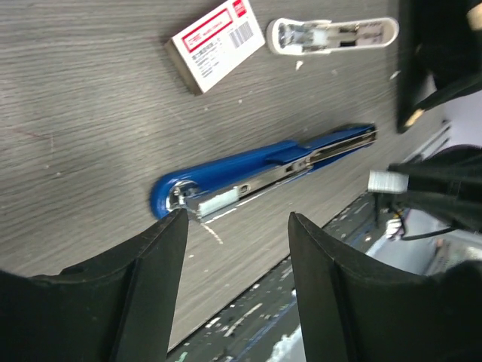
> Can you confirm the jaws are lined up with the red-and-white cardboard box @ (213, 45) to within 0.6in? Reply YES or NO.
NO
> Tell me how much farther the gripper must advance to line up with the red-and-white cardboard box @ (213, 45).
10.6cm
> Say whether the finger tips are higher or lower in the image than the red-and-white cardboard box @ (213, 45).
lower
